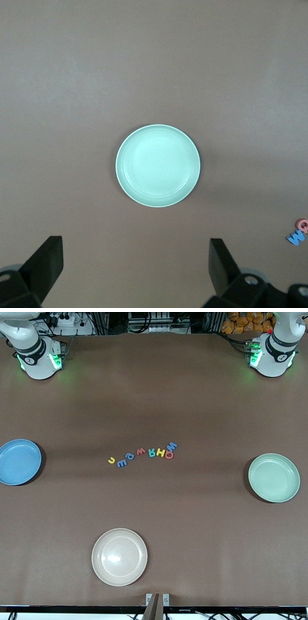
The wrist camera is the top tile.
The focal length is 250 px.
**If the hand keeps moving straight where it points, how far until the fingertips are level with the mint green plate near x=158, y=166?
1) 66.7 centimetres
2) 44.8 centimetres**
2

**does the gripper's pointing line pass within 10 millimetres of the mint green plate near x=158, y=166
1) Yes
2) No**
2

